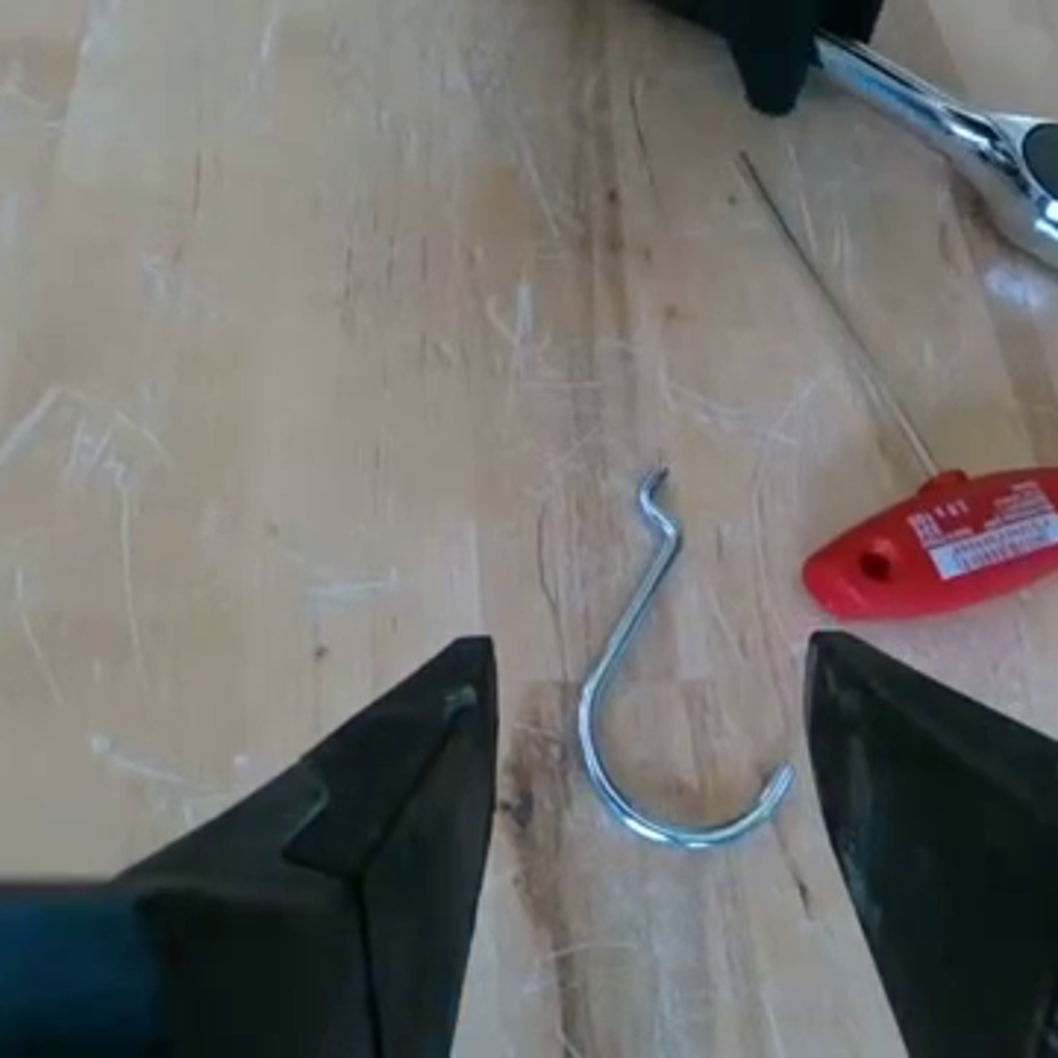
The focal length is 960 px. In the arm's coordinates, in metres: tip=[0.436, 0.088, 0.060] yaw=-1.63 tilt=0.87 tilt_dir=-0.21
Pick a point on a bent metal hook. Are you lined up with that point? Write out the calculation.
Bent metal hook: at (662, 833)
Going straight down, the gripper lands at: (554, 809)
Gap right in the image ≈ 0.019 m
Gap up in the image ≈ -0.004 m
Image right, in the arm's axes = (cos(yaw), sin(yaw)) = (cos(-1.63), sin(-1.63)) = (-0.059, -0.998)
Image up, in the arm's axes = (-sin(yaw), cos(yaw)) = (0.998, -0.059)
Move = gap right × image right + gap up × image up = 0.019 × (-0.059, -0.998) + (-0.004) × (0.998, -0.059) = (-0.005, -0.019) m
New position = tip + move = (0.436, 0.088) + (-0.005, -0.019) = (0.431, 0.069) m
Length of the move = √((-0.005)² + (-0.019)²) = 0.01965 m
Lined up (within 0.02 m)? 0.01965 < 0.02, so yes
